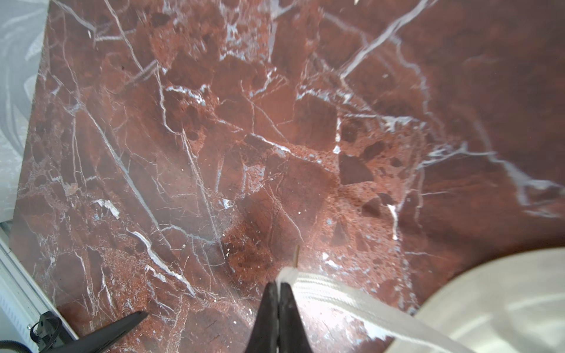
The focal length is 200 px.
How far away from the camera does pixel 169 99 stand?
0.737 feet

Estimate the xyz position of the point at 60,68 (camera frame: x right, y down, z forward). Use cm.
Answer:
(-30.8, -14.8, 28.5)

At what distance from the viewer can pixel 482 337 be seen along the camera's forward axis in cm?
11.5

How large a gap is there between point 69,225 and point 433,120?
48.2 cm

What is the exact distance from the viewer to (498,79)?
13.2 centimetres

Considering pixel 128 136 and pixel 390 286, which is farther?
pixel 128 136

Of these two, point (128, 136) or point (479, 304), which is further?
point (128, 136)

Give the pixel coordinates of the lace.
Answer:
(336,295)

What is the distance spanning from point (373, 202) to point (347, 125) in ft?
0.207

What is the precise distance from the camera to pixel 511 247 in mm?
136

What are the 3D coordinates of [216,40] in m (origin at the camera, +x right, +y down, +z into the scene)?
(-0.059, -0.129, 0.199)

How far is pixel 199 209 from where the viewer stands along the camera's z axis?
0.223 m

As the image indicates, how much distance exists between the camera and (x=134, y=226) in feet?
0.857

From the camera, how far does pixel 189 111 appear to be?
21.7 cm

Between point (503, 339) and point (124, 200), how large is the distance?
0.364m

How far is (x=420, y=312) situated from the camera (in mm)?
154

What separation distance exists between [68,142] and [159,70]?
19.8cm

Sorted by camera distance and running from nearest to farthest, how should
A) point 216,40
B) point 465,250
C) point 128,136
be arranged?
point 465,250 → point 216,40 → point 128,136
